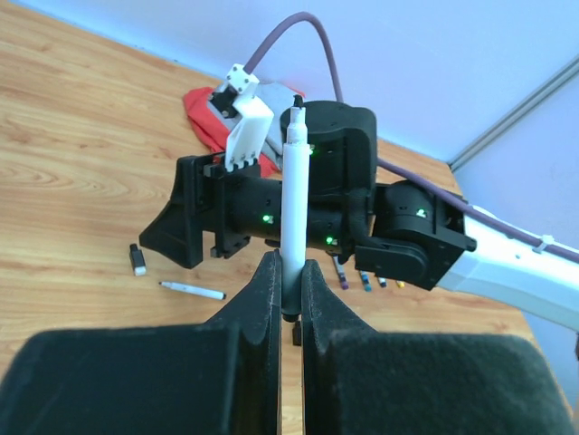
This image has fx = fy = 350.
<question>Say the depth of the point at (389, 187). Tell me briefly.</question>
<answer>Maybe 12.0 inches.</answer>
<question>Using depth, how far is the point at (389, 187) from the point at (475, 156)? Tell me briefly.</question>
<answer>It's about 35.5 inches.</answer>
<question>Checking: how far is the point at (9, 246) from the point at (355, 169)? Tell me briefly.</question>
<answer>Just about 14.8 inches.</answer>
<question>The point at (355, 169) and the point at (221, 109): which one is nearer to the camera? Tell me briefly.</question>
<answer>It's the point at (355, 169).</answer>
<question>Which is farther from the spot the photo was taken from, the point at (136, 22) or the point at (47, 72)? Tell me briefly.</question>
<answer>Probably the point at (136, 22).</answer>
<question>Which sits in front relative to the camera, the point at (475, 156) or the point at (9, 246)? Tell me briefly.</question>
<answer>The point at (9, 246).</answer>
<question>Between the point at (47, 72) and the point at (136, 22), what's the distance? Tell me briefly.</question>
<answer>Estimated: 7.8 inches.</answer>
